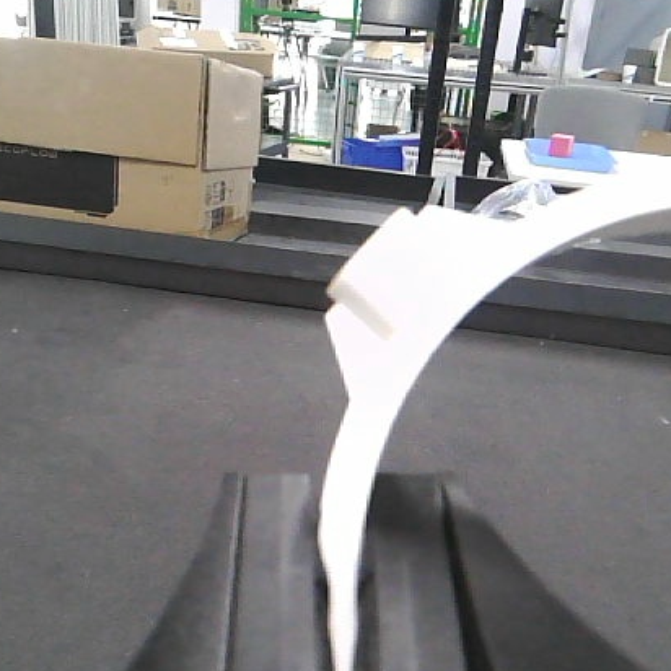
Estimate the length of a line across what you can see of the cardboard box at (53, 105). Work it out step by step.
Real size ≈ 21.9 cm
Opposite edges: (41, 215), (60, 42)
Size in pixels = sqrt((60 - 41)^2 + (215 - 42)^2) = 174 px
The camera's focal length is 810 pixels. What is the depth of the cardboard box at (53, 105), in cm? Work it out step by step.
Distance = focal length * real size / size in pixels = 810 * 21.9 / 174 = 101.9 cm
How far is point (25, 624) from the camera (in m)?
0.511
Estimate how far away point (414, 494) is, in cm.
10.8
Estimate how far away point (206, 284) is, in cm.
103.5
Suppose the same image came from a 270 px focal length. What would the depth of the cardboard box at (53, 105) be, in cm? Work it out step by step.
Distance = focal length * real size / size in pixels = 270 * 21.9 / 174 = 34.0 cm
